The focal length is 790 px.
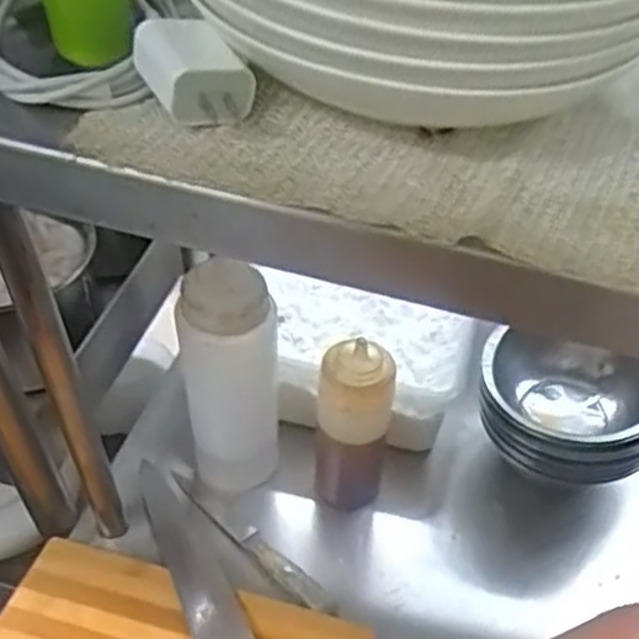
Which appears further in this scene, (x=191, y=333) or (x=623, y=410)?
(x=623, y=410)

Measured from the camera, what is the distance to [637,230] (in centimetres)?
37.3

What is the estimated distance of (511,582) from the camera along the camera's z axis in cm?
74.0

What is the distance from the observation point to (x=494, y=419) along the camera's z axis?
693mm

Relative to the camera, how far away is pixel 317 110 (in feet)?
1.40

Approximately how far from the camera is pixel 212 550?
0.70 m

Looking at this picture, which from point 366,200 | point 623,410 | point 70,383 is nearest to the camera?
point 366,200

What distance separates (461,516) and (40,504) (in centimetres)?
39.2

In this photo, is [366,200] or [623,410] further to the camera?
[623,410]

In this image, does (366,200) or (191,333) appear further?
(191,333)

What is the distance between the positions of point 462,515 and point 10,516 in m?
0.51

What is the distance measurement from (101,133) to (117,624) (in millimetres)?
403

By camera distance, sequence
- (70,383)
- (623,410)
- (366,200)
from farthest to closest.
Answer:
(623,410)
(70,383)
(366,200)

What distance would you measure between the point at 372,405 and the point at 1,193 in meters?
0.32

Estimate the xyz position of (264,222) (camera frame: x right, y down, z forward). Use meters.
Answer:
(-0.024, -0.041, 0.385)

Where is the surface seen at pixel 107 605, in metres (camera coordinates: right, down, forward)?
(-0.175, 0.238, 0.632)

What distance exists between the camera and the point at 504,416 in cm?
68.3

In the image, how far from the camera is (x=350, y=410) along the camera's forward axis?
2.108 ft

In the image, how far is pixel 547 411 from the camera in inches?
29.65

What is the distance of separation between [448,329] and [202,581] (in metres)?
0.36

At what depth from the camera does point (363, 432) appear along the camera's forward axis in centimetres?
65.0

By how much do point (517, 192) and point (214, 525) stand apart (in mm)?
446

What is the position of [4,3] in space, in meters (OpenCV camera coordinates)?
(-0.161, -0.157, 0.470)
